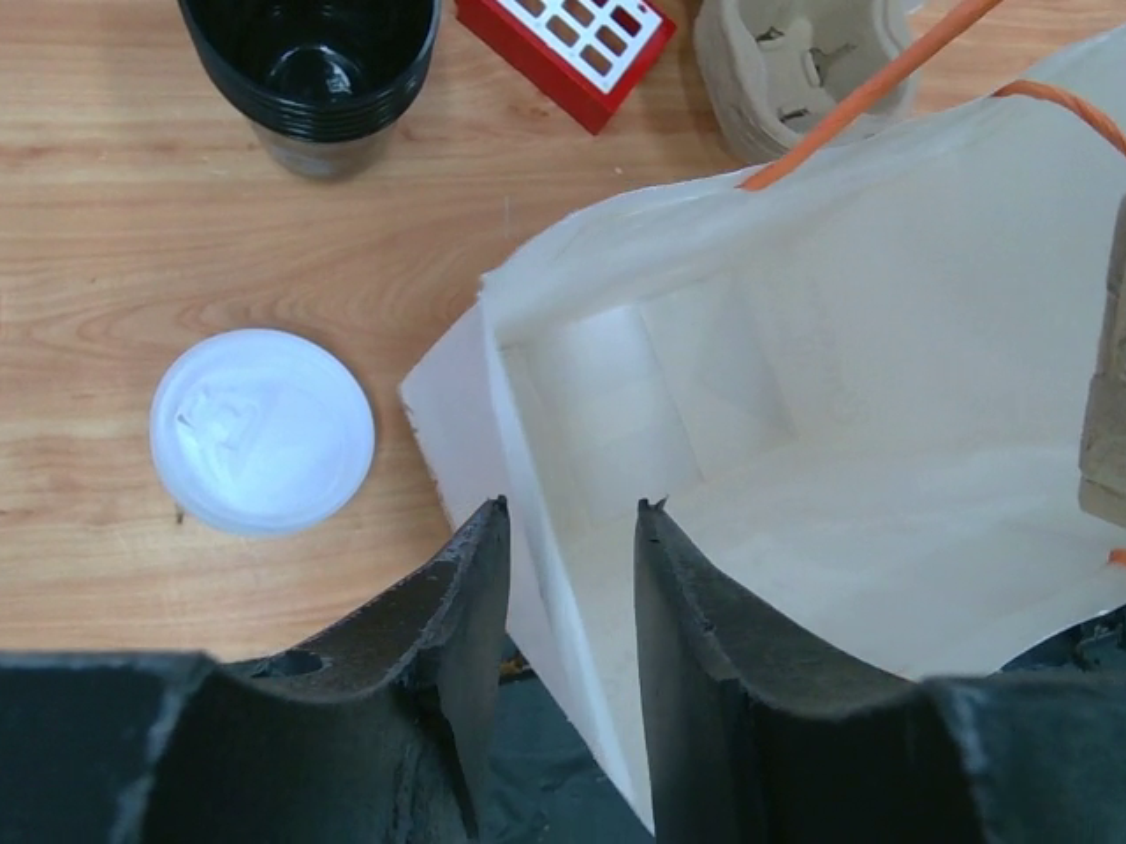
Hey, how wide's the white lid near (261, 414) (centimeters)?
9.1
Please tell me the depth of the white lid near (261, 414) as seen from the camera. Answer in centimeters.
33.7
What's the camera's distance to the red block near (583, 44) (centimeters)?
38.7
